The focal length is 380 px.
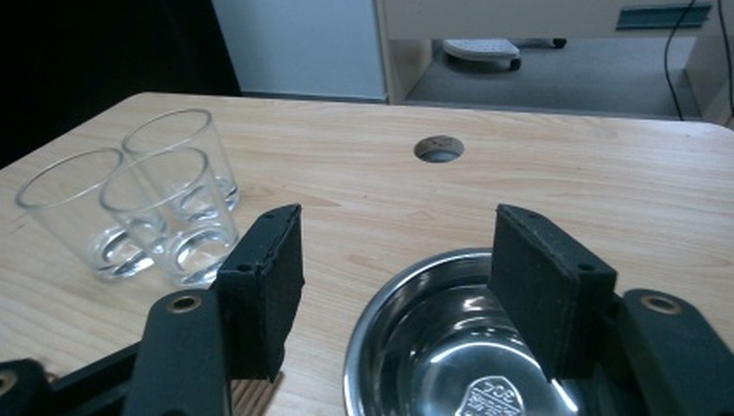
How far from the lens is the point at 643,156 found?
12.68 inches

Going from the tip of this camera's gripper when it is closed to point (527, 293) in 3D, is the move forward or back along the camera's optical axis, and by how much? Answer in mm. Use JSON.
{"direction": "back", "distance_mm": 28}

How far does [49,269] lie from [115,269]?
0.077 metres

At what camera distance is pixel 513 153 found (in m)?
0.353

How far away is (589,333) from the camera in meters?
0.071

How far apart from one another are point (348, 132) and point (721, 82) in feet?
4.770

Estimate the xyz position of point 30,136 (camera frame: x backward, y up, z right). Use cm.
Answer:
(-119.9, 23.1, -107.8)

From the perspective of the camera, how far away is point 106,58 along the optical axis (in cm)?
135.8

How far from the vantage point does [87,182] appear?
0.305 m

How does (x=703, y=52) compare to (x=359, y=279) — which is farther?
(x=703, y=52)

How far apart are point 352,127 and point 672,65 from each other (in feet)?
5.997

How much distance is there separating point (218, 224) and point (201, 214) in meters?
0.020

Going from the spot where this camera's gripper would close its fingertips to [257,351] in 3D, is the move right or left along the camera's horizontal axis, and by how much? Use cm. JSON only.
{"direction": "left", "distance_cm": 3.0}

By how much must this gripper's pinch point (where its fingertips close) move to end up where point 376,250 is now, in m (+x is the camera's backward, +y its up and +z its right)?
(-0.176, -0.026, -0.001)

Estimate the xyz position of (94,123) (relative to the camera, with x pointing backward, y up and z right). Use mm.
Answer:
(-566, 128, -412)

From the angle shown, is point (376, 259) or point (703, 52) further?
point (703, 52)

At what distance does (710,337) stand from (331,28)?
1.659 m

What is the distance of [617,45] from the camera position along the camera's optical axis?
1808mm

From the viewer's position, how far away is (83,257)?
11.52 inches

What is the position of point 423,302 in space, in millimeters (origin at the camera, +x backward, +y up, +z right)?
(-208, -52, 32)

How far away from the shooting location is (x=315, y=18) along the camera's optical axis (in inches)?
59.71

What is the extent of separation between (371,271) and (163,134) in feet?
0.734

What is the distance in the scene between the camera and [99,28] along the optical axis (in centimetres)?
131.9

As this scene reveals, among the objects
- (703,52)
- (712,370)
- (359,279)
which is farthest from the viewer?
(703,52)

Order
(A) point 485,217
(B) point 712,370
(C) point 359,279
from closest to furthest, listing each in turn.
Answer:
1. (B) point 712,370
2. (C) point 359,279
3. (A) point 485,217

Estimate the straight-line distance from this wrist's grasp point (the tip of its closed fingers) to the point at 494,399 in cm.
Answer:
13.3

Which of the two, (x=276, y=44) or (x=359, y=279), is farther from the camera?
(x=276, y=44)
